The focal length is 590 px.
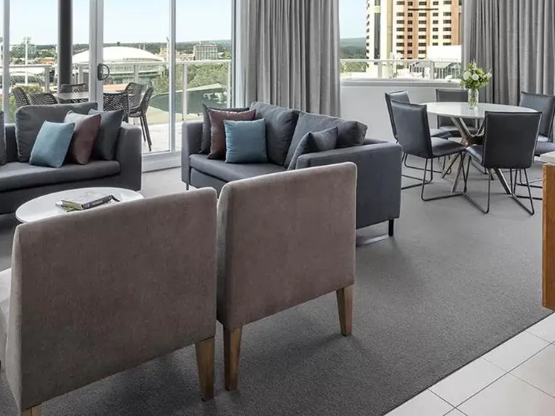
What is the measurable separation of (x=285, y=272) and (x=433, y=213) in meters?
2.69

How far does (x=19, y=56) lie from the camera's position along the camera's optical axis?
230 inches

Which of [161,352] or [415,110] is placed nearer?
[161,352]

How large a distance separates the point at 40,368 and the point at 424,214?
11.6 feet

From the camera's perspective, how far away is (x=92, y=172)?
15.2 ft

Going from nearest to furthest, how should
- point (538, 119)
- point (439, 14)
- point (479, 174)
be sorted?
point (538, 119), point (479, 174), point (439, 14)

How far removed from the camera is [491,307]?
119 inches

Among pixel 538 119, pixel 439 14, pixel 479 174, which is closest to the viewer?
pixel 538 119

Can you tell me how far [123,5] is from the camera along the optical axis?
6310mm

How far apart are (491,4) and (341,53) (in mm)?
1950

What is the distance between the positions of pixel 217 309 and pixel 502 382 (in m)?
1.14

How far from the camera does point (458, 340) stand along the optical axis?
8.85 feet

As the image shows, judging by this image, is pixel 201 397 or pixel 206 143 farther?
pixel 206 143

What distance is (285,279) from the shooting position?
2.42 metres

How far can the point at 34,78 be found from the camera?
6.01m

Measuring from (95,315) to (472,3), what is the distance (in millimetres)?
6484

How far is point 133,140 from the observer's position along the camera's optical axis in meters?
4.84

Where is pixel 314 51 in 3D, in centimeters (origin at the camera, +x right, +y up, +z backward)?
(46, 198, -731)

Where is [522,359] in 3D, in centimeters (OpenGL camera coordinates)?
(102, -63, -254)

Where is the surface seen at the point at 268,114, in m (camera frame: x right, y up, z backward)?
(-0.08, 0.80, -4.95)

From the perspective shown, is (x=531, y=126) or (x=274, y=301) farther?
(x=531, y=126)

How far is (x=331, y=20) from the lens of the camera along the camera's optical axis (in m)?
7.35

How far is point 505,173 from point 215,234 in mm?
4968
